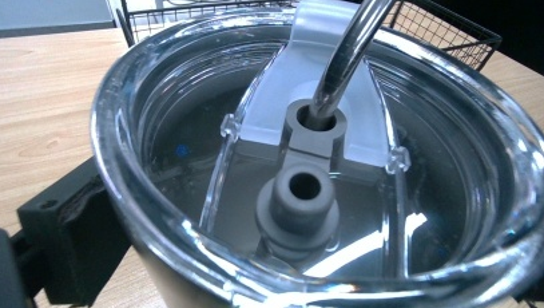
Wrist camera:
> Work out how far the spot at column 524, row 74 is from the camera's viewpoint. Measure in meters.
0.433 metres
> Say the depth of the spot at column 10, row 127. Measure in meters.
0.255 metres
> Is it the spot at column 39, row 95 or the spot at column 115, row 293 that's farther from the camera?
The spot at column 39, row 95
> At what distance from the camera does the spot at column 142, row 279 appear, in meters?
0.184 metres
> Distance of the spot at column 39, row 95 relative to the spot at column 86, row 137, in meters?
0.083 metres
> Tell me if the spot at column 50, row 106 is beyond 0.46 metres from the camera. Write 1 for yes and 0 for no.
0
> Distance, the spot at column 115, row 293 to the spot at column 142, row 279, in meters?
0.016 metres
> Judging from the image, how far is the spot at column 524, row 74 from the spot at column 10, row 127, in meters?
0.644 metres
